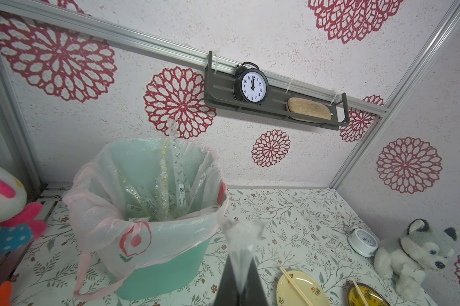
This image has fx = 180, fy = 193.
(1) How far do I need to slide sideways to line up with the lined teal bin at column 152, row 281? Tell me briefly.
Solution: Maybe 174mm left.
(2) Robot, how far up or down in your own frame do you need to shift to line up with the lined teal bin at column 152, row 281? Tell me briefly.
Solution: 262mm down relative to the gripper axis.
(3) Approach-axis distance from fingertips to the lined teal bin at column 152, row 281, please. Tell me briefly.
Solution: Estimated 144mm.
